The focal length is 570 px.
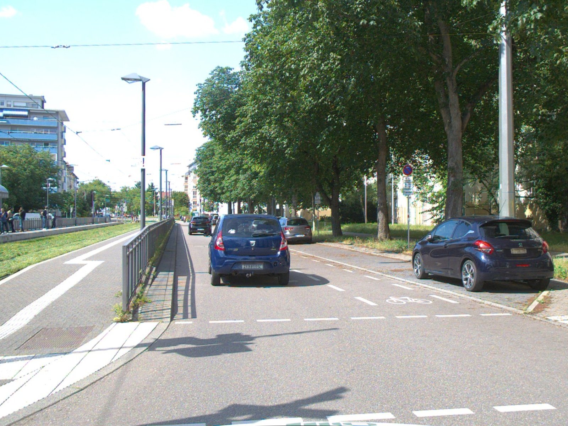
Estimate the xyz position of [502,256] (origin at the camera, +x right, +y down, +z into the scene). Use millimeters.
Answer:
(4214, 800, 10953)

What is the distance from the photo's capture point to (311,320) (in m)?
8.26

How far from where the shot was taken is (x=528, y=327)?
301 inches

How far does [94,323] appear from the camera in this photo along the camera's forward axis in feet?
25.4

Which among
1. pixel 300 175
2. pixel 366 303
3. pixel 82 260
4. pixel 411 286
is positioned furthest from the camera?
pixel 300 175

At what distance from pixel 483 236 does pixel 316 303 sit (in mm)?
3883

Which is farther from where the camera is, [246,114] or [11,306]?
[246,114]

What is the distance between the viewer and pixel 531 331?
7338 mm

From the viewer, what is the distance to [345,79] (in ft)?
61.0

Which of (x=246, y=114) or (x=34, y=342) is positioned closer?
(x=34, y=342)

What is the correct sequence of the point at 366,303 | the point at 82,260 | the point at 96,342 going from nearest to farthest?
the point at 96,342, the point at 366,303, the point at 82,260

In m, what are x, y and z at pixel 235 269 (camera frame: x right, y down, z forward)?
(-0.97, 1.08, 11.58)

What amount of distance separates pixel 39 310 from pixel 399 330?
5.32 meters

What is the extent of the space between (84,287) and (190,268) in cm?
581

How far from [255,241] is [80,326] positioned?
4538mm

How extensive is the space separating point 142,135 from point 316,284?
5693 millimetres

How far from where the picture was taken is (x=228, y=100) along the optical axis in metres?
30.7

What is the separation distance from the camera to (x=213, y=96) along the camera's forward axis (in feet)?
103

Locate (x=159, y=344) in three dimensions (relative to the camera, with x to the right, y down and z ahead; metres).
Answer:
(-1.41, 1.43, 6.58)

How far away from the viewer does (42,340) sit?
271 inches

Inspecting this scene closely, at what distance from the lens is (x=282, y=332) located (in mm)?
7301

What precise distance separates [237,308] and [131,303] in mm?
1689

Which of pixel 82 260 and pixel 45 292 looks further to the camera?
pixel 82 260
